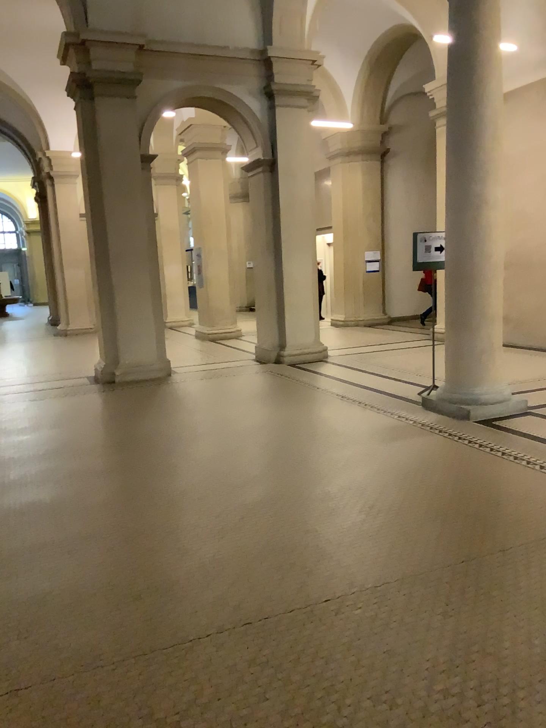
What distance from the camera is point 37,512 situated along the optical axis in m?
3.95

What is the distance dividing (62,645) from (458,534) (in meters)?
2.09

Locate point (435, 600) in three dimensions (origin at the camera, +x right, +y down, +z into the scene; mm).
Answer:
(735, 1099, 2721)

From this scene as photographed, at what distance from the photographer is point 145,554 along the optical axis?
3.30 metres

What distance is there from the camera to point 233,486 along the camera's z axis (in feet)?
13.9

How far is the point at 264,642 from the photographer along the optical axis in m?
2.48

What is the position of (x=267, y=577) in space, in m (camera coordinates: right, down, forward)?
(-0.02, 1.10, 2.99)

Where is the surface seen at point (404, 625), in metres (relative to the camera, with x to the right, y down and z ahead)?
(0.56, 1.14, 2.55)

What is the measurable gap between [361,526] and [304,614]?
947 mm

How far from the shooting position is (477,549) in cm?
318

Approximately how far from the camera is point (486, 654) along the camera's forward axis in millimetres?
2340

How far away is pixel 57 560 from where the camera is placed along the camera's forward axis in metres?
3.30

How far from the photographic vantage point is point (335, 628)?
8.37 feet

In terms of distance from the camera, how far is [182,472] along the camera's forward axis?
4.55 metres

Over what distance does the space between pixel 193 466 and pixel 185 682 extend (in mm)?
2454
